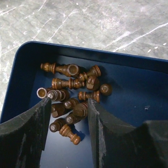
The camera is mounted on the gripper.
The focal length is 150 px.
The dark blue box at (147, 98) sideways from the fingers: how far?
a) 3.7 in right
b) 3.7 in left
a
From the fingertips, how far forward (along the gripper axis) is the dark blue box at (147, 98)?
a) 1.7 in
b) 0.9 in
b
